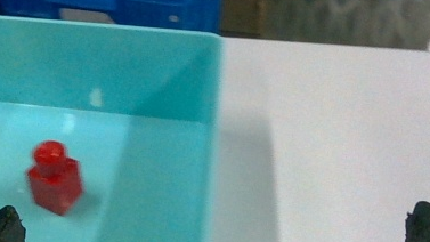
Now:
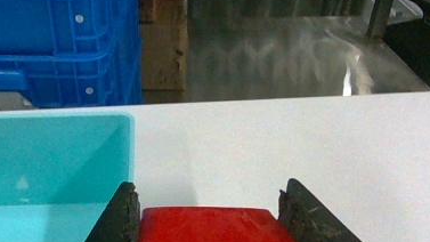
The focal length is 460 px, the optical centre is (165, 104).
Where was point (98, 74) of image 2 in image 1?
[184, 3]
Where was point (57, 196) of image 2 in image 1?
[140, 109]
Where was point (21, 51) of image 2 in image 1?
out of view
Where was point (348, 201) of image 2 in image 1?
[425, 153]
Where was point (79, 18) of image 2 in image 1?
out of view
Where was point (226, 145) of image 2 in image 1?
[305, 84]
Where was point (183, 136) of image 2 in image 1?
[262, 70]
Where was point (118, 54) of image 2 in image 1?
out of view
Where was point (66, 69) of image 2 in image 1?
out of view
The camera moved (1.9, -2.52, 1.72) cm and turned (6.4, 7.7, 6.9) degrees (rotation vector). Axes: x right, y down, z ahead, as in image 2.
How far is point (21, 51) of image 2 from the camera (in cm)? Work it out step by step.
Match in image 1: out of view, so can't triangulate
Estimated depth ≈ 60.8 cm
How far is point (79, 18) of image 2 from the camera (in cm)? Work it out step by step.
Match in image 1: out of view, so can't triangulate
Estimated depth ≈ 58.0 cm
